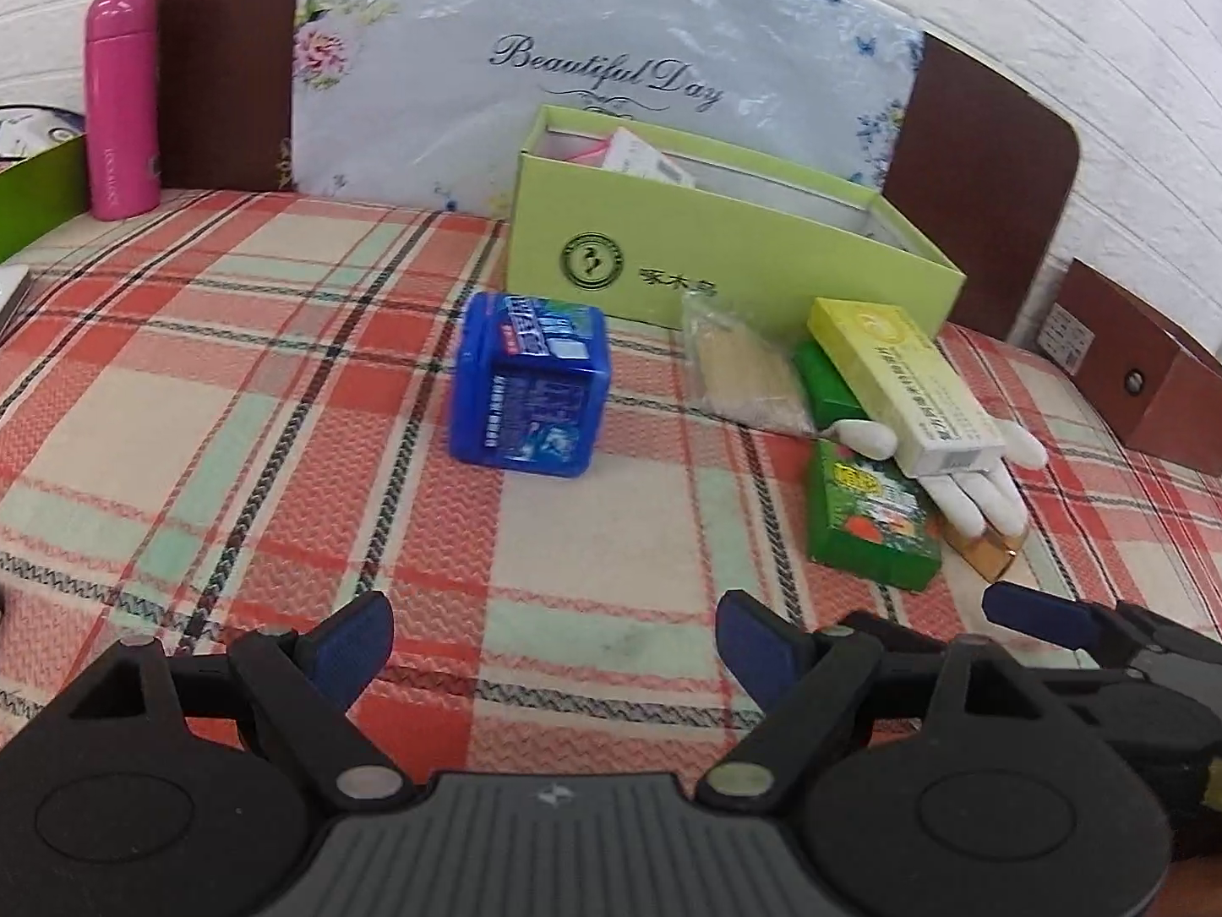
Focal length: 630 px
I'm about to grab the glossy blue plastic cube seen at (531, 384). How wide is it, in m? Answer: 0.057 meters
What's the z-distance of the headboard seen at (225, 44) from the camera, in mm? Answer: 379 millimeters
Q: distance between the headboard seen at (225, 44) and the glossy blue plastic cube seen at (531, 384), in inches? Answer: 16.8 inches
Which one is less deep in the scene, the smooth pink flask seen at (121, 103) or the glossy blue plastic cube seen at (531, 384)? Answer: the glossy blue plastic cube
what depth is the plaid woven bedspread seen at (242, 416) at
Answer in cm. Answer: 24.7 centimeters
